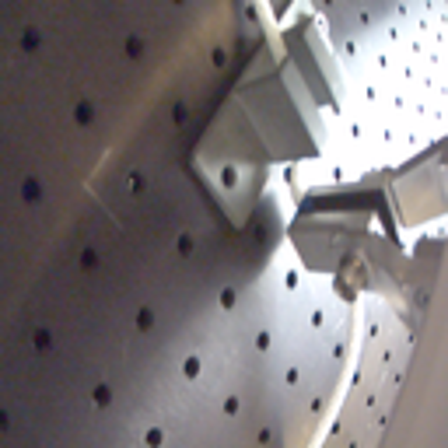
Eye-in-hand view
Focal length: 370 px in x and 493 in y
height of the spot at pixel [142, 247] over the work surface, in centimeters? It's 0.0 cm up.
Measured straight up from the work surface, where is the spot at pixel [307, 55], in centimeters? Its height is 2.5 cm.
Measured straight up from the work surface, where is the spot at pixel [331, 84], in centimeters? It's 2.8 cm up.
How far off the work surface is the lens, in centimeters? The camera is at 11.5 cm.
